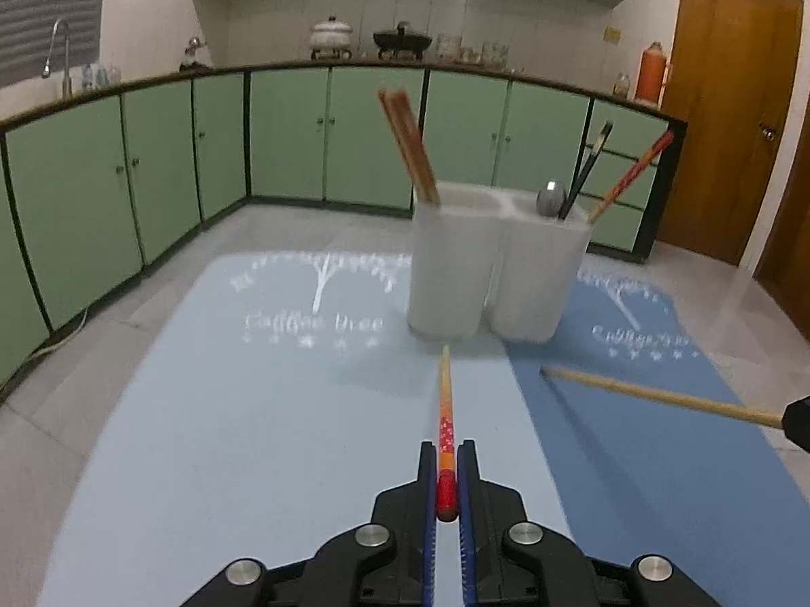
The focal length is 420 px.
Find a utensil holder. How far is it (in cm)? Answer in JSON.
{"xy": [458, 234], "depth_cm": 31.0}
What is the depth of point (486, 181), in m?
1.82
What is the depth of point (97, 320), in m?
1.09
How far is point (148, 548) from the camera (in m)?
0.18
